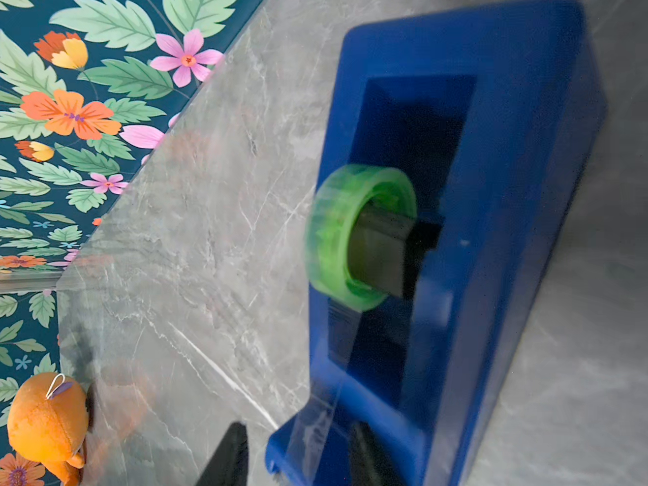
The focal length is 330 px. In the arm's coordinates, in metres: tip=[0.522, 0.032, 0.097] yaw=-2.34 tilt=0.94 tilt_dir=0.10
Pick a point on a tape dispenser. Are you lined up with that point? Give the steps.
Tape dispenser: pixel (516, 220)
Where the gripper would land if it went straight down: (350, 412)
Offset right in the image: about 0.053 m
Offset up in the image: about 0.056 m
Image right, in the arm's axes = (cos(yaw), sin(yaw)) = (cos(-2.34), sin(-2.34)) = (-0.696, -0.718)
Image up, in the arm's axes = (-sin(yaw), cos(yaw)) = (0.718, -0.696)
Move = offset right * image right + offset up * image up = 0.053 * (-0.696, -0.718) + 0.056 * (0.718, -0.696) = (0.003, -0.077) m
Goal = tip + move = (0.522, 0.032) + (0.003, -0.077) = (0.525, -0.045) m
Distance to move = sqrt(0.003^2 + (-0.077)^2) = 0.077 m
Lined up (within 0.02 m)? 0.077 >= 0.02, so no
